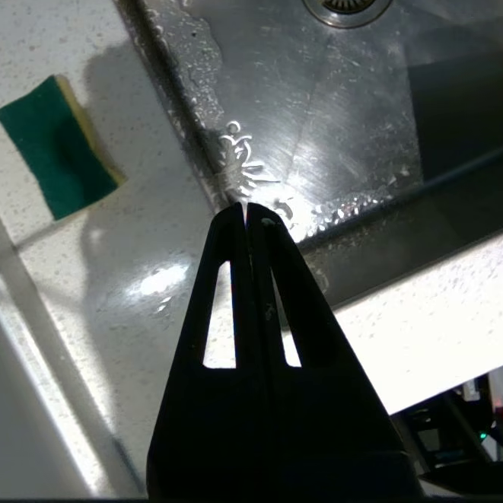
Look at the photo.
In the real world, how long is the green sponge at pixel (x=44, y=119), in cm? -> 9.7 cm or so.
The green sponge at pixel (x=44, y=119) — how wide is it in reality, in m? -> Best guess: 0.056 m.
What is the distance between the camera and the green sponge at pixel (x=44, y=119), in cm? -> I'd estimate 38.0 cm.
